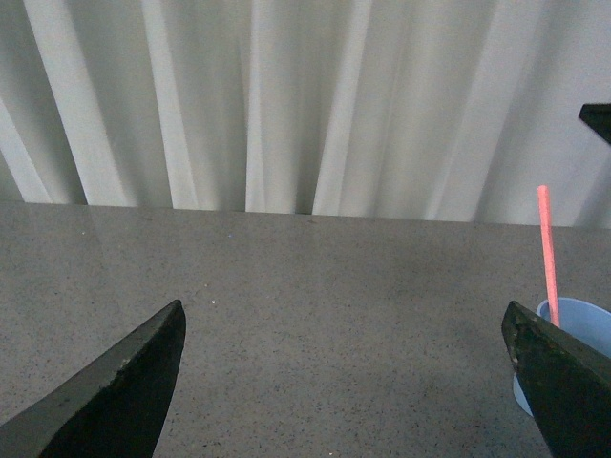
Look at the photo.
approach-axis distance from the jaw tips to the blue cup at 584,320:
18.4 cm
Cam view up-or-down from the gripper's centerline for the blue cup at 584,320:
Down
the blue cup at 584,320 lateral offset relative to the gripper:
Right 24.9 cm
